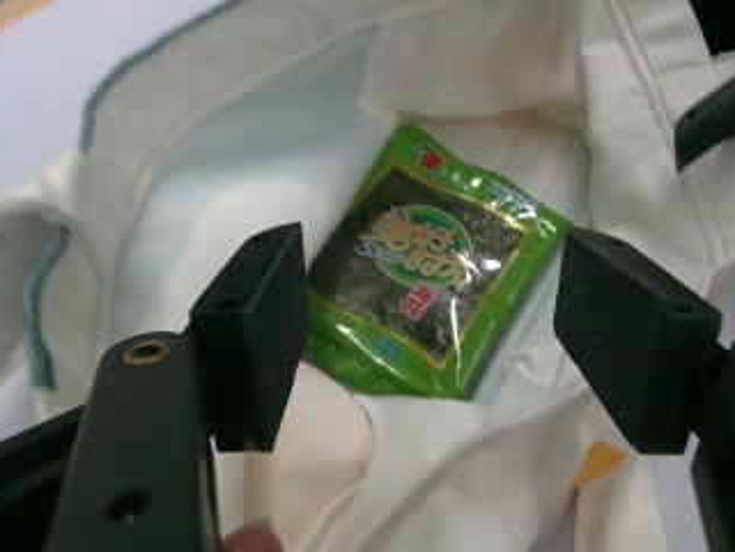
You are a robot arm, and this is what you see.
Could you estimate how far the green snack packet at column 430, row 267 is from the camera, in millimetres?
243

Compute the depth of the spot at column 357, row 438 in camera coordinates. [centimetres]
17.2

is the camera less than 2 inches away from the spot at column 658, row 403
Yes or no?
No

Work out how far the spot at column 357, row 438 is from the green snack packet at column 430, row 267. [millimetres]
99

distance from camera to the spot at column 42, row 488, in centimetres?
6.6

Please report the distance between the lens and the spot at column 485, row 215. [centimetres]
26.0

